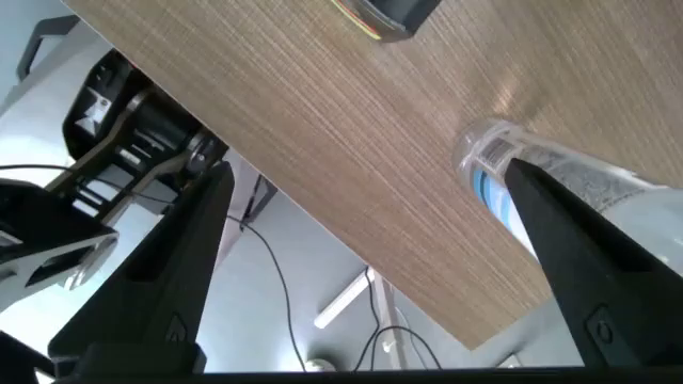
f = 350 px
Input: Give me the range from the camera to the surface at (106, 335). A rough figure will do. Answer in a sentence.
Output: That's 6cm.
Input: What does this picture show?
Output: It shows a tilted view from a gripper with black fingers over a wood-grain table that has a clear labelled bottle on it.
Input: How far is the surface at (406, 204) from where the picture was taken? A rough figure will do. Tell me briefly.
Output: Around 29cm.
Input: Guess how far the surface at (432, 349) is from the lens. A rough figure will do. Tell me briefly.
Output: About 131cm from the camera.
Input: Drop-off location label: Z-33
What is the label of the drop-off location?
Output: The drop-off location is labelled Z-33.
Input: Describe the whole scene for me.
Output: A clear bottle with a label lies on a wood-grain tabletop, partly hidden behind one of the two black gripper fingers. Part of a dark object shows at the top edge of the view. Beyond the table edge there is a pale floor with black cables, a white leg and some black and silver mechanical equipment.
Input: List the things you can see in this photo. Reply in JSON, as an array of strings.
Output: ["wood-grain tabletop", "clear bottle with a label", "black gripper fingers", "dark object at the top edge", "black and silver mechanical equipment", "black cables", "white table leg", "pale floor"]
